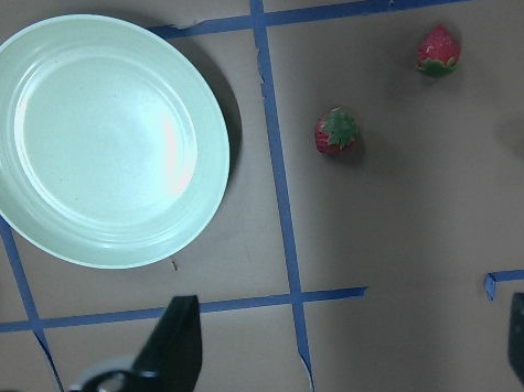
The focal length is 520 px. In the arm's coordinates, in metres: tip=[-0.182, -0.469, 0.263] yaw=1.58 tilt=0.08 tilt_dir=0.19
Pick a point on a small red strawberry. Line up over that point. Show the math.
Small red strawberry: pixel (438, 52)
Spot straight below the gripper: (334, 147)
Offset right in the image ≈ 0.073 m
Offset up in the image ≈ 0.067 m
Image right, in the arm's axes = (cos(yaw), sin(yaw)) = (cos(1.58), sin(1.58)) = (-0.009, 1.000)
Image up, in the arm's axes = (-sin(yaw), cos(yaw)) = (-1.000, -0.009)
Move = offset right · image right + offset up · image up = 0.073 · (-0.009, 1.000) + 0.067 · (-1.000, -0.009) = (-0.068, 0.072) m
Target = tip + move = (-0.182, -0.469) + (-0.068, 0.072) = (-0.250, -0.397) m
Distance to move = √((-0.068)² + 0.072²) = 0.099 m
Lined up already (within 0.02 m)? 0.099 ≥ 0.02, so no
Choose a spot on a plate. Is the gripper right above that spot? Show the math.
Plate: pixel (98, 130)
Spot straight below the gripper: (334, 147)
Offset right in the image ≈ -0.184 m
Offset up in the image ≈ 0.011 m
Image right, in the arm's axes = (cos(yaw), sin(yaw)) = (cos(1.58), sin(1.58)) = (-0.009, 1.000)
Image up, in the arm's axes = (-sin(yaw), cos(yaw)) = (-1.000, -0.009)
Move = offset right · image right + offset up · image up = -0.184 · (-0.009, 1.000) + 0.011 · (-1.000, -0.009) = (-0.009, -0.184) m
Target = tip + move = (-0.182, -0.469) + (-0.009, -0.184) = (-0.191, -0.653) m
Distance to move = √((-0.009)² + (-0.184)²) = 0.184 m
Lined up (within 0.02 m)? 0.184 ≥ 0.02, so no
